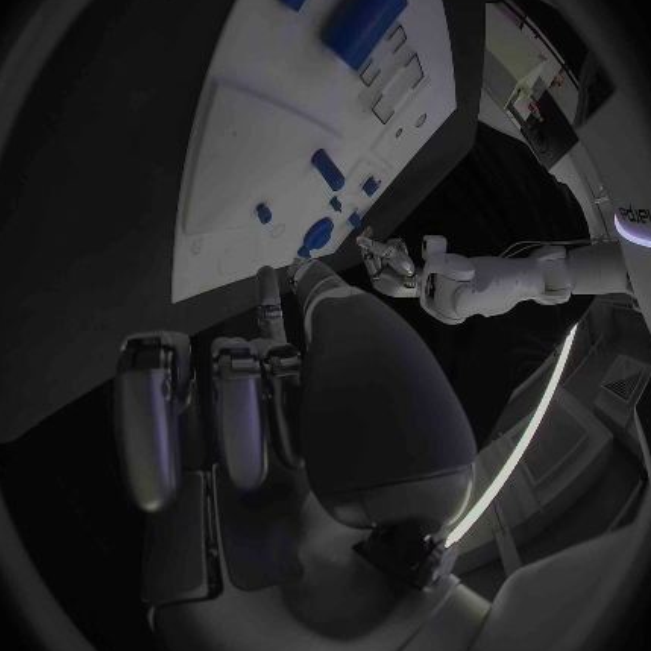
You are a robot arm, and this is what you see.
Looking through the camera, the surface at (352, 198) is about 33.1 centimeters away.
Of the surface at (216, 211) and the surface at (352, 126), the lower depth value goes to the surface at (216, 211).
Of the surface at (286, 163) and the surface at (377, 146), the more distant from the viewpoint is the surface at (377, 146).
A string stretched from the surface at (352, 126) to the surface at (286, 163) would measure 9.4 centimeters.
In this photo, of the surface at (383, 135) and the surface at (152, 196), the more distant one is the surface at (383, 135).
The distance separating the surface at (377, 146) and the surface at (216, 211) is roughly 22.4 centimeters.
